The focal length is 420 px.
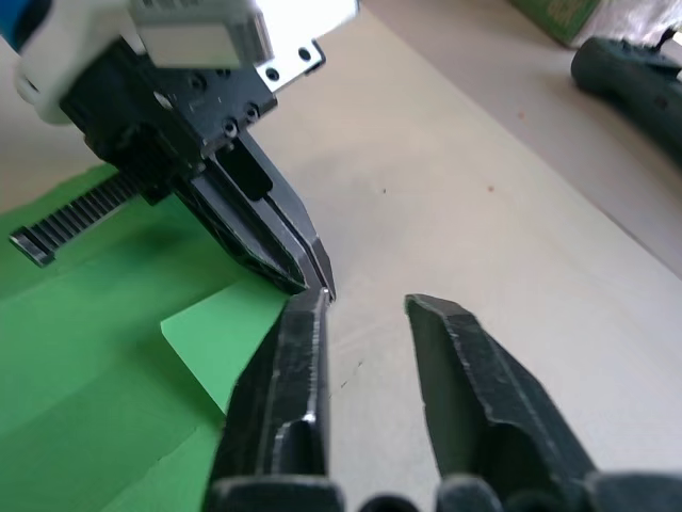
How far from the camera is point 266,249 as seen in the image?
0.513 feet

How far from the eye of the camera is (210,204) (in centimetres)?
14.7

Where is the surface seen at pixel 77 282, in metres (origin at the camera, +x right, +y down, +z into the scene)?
(-0.103, 0.011, 0.161)

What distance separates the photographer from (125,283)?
0.165 metres

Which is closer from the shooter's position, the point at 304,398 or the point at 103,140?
the point at 304,398

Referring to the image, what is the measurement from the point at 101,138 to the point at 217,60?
0.191 feet

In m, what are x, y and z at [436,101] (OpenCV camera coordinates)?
(0.064, -0.102, 0.279)

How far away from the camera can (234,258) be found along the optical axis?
166 millimetres

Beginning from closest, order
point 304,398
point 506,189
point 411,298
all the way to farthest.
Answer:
1. point 304,398
2. point 411,298
3. point 506,189

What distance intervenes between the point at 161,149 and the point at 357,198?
3.93 inches

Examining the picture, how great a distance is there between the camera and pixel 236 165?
0.515 feet

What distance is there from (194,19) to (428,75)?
9.15 inches

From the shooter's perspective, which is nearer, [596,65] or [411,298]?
[411,298]

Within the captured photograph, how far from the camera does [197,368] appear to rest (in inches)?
5.77

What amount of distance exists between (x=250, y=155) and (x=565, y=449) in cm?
13.3

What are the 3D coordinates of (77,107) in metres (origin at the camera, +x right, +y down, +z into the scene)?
(-0.086, -0.048, 0.135)

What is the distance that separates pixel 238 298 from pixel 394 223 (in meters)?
0.087

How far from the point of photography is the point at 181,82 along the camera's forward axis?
0.430 ft

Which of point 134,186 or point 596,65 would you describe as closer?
point 134,186

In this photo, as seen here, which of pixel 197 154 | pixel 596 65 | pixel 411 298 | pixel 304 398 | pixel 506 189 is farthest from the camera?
pixel 596 65

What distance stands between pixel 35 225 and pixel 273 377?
0.375 feet

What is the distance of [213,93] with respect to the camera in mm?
139

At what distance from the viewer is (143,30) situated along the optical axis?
0.109 meters
